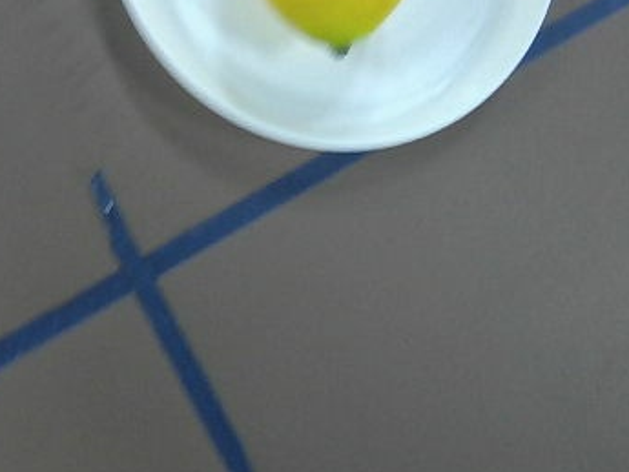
Q: What's the z-distance of the spot at <615, 0> from the camera? Tell me briefly.
A: Looks like 38.8 cm.
Q: What's the z-distance of the spot at <205, 423> from the camera? Tell me briefly.
A: Looks like 33.3 cm.
Q: What's the z-distance of the spot at <61, 319> from the camera? Tell me briefly.
A: Looks like 31.9 cm.
Q: What's the z-distance of the spot at <93, 405> from the camera? Tell me briefly.
A: Looks like 32.1 cm.
